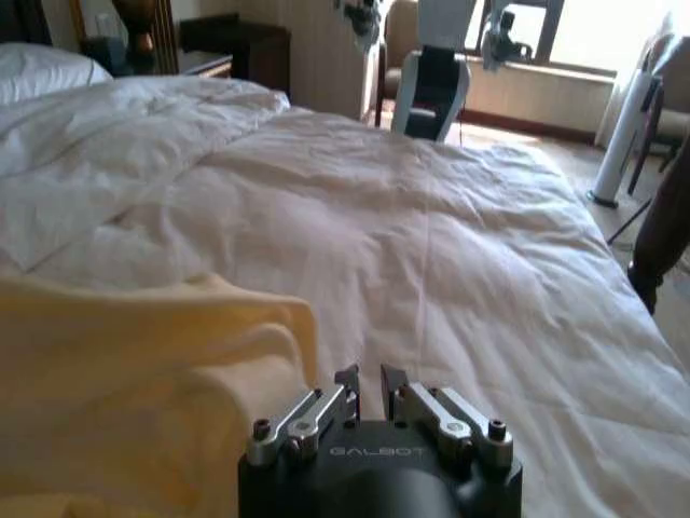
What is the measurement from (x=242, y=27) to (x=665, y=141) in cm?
341.8

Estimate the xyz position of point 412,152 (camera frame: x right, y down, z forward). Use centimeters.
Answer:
(20.9, -28.3, 116.3)

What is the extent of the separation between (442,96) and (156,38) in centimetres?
154.5

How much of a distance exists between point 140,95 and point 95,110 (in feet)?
0.60

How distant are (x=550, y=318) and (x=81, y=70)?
1581 mm

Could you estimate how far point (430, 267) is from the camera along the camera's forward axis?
661 millimetres

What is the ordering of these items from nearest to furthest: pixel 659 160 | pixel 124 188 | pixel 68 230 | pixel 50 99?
pixel 68 230
pixel 124 188
pixel 50 99
pixel 659 160

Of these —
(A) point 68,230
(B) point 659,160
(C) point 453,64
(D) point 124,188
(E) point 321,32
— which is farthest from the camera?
(B) point 659,160

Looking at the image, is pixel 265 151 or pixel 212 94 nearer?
pixel 265 151

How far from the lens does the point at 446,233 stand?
76.1 centimetres

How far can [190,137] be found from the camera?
92.9 centimetres

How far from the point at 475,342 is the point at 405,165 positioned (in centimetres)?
61.8

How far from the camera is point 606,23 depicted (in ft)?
11.52

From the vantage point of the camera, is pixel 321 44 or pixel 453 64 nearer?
pixel 453 64

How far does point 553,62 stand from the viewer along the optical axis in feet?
12.26

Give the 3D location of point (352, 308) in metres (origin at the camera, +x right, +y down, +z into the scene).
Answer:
(0.004, 0.051, 0.570)

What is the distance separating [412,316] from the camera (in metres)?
0.56

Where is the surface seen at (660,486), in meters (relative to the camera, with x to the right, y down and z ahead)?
(0.353, 0.187, 0.397)

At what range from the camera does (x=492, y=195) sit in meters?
0.94

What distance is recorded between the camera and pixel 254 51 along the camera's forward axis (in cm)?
237.7

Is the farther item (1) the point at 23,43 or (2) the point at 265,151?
(1) the point at 23,43

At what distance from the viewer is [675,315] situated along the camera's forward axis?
1714 mm

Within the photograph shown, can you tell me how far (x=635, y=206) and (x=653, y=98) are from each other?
58.4cm
